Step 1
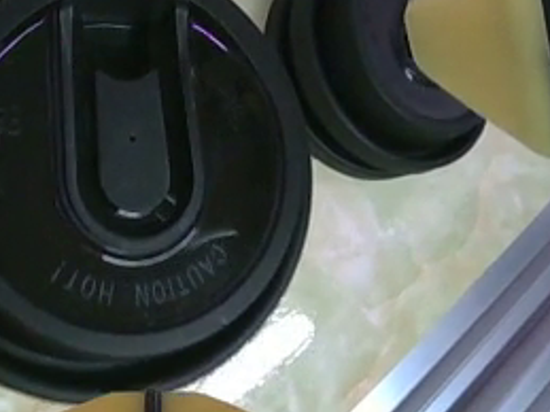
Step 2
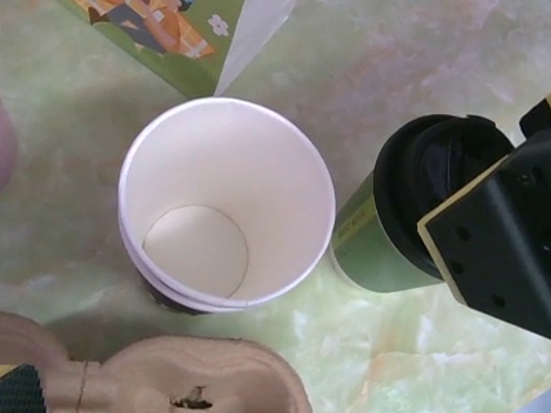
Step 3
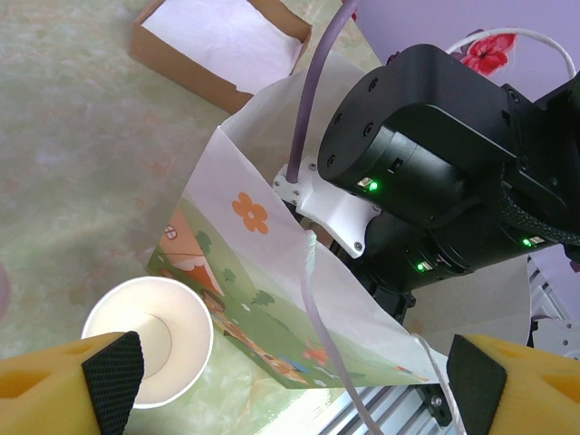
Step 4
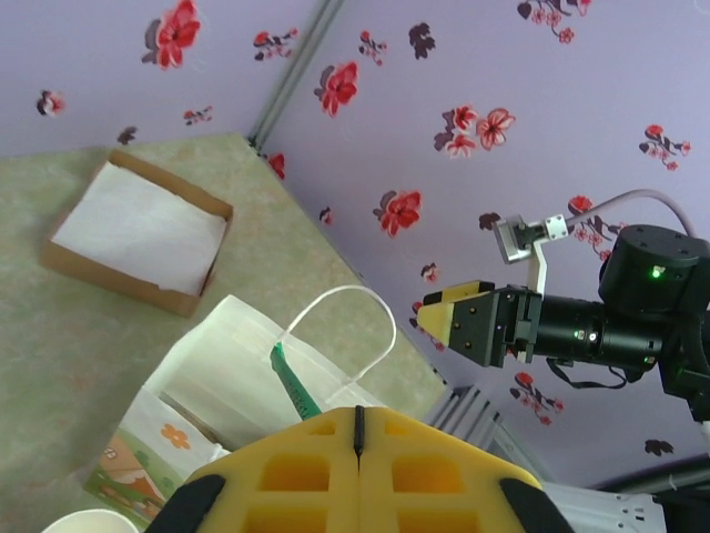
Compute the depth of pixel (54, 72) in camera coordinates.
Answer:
57.7 cm
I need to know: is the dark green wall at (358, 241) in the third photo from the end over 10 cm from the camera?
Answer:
yes
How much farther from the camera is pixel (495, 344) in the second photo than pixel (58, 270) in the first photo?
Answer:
23.3 cm
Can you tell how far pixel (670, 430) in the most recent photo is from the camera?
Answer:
71.8 cm
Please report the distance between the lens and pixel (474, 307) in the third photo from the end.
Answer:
19.5 cm
